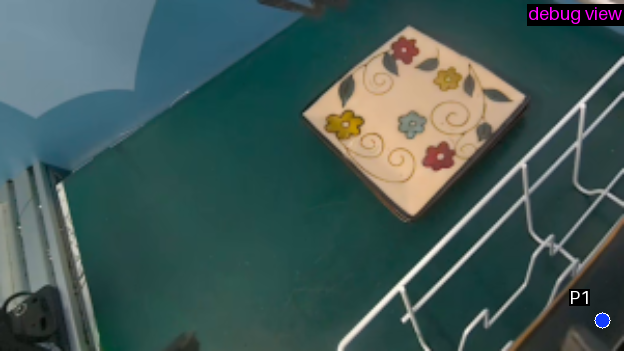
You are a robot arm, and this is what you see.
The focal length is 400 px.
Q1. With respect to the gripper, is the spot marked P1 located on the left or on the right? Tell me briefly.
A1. right

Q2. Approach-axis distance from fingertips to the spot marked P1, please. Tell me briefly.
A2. Close to 70 mm.

